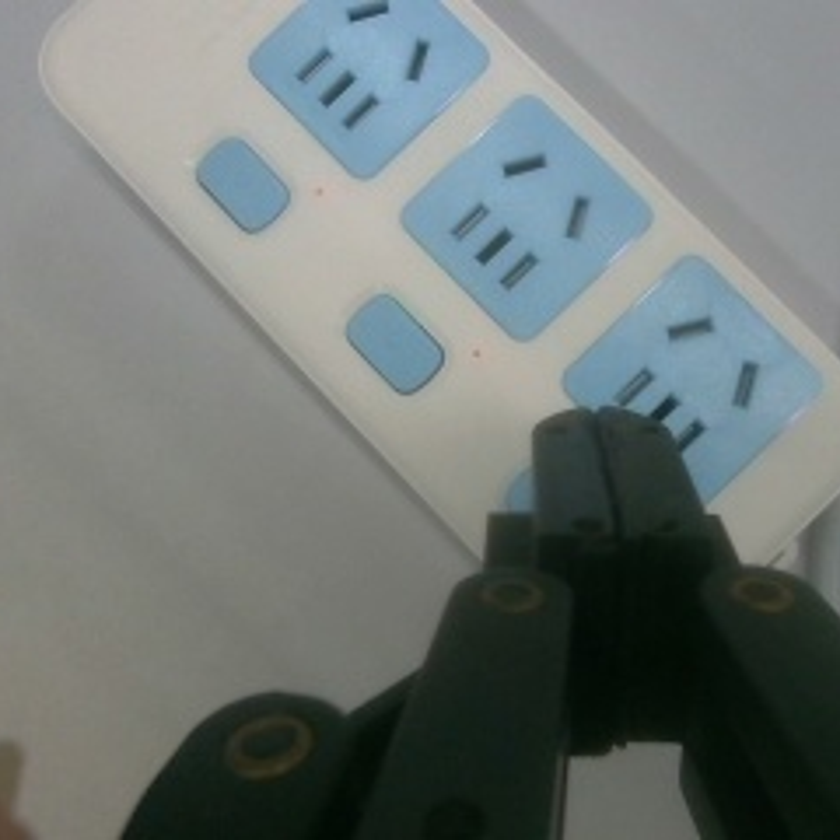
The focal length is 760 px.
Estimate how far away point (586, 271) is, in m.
0.14
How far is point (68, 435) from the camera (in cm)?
17.0
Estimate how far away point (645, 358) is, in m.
0.14
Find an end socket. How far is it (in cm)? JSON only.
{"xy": [687, 376], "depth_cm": 13.4}
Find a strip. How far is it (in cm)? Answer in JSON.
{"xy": [313, 225], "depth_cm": 14.0}
